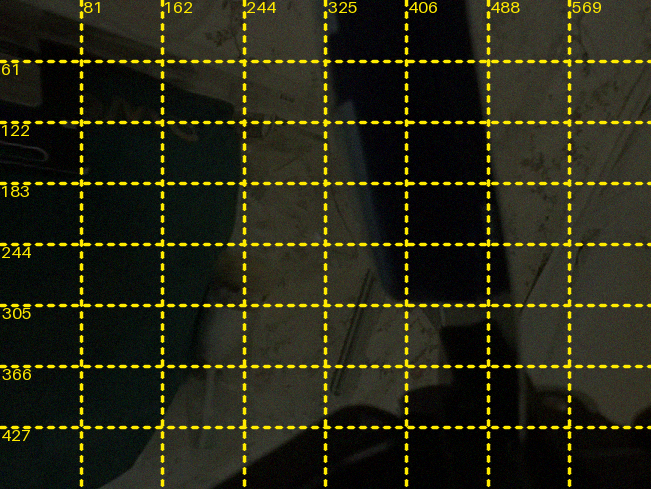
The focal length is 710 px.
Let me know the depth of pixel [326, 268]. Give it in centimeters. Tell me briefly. Somewhere near 89.8 centimeters.
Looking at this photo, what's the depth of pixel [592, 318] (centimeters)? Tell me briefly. It's roughly 124.4 centimeters from the lens.
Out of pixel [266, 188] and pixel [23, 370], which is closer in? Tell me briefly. Pixel [23, 370] is closer.
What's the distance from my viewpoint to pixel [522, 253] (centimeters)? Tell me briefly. Close to 123.3 centimeters.
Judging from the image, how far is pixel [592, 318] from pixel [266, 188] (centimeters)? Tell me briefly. Straight line: 82.3 centimeters.
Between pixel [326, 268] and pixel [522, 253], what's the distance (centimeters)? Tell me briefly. About 48.2 centimeters apart.
